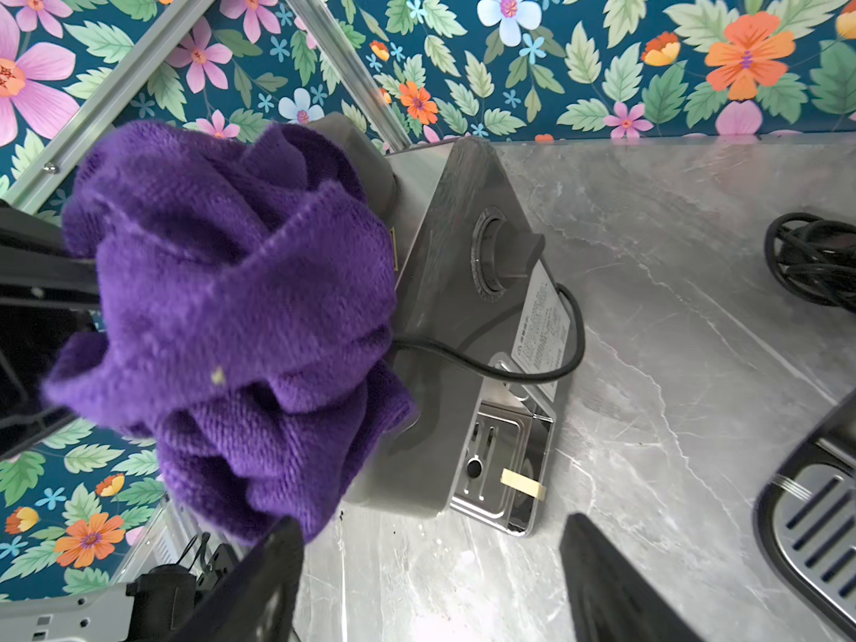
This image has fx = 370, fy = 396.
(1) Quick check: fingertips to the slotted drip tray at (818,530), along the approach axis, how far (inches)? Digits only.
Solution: 4.1
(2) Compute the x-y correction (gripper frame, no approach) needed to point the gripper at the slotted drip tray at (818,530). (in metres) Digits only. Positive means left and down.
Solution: -0.264, 0.140
